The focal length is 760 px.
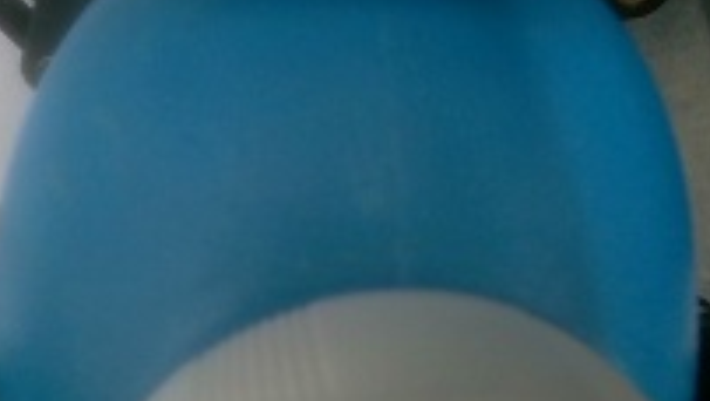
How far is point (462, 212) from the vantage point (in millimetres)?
76

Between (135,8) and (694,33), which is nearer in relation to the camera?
(135,8)

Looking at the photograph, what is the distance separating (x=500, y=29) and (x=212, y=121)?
3.1 cm

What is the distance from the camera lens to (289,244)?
7.3 centimetres

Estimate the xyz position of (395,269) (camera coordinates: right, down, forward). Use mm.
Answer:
(4, 7, 74)

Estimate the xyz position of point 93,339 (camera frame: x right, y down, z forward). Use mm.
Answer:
(-27, 14, 76)

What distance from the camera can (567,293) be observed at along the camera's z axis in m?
0.078

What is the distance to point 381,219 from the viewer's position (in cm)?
7.5

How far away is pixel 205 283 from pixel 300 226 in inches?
0.42

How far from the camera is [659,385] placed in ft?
0.277

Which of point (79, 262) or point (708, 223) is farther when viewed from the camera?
point (708, 223)

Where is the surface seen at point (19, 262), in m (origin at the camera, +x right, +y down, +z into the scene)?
(-0.037, 0.007, 0.080)

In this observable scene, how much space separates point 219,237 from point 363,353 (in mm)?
19

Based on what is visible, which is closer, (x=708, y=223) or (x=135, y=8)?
(x=135, y=8)

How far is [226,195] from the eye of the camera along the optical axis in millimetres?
74

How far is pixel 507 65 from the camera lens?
8.0 cm

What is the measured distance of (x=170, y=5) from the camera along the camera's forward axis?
0.260 ft

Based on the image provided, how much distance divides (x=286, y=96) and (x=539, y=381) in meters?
0.035

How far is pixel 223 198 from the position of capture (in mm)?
74

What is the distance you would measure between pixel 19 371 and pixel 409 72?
53 mm
